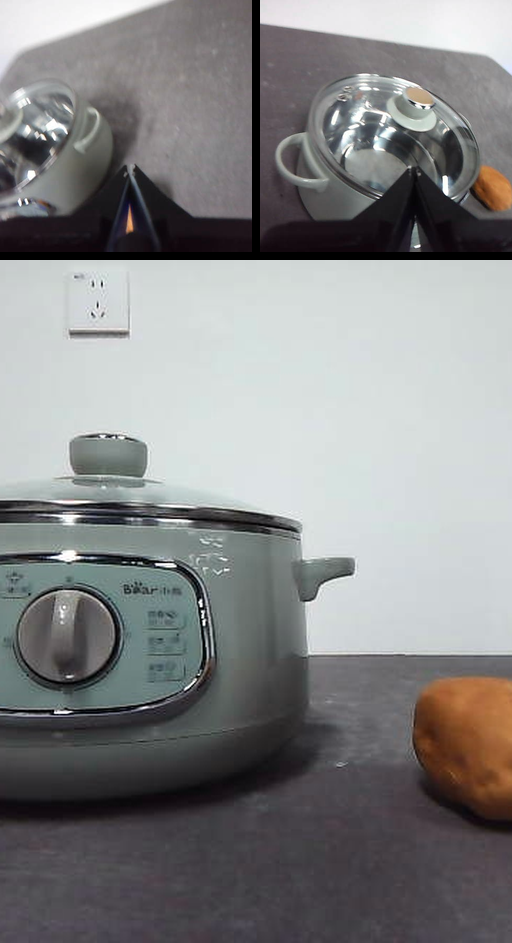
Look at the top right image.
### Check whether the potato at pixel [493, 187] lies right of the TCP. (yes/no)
Yes.

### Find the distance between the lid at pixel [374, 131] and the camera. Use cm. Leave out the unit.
42.0

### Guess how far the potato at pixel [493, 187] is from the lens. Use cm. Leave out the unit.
43.8

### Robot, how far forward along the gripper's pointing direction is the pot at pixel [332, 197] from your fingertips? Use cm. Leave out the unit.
10.5

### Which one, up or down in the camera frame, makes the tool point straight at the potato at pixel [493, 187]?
down

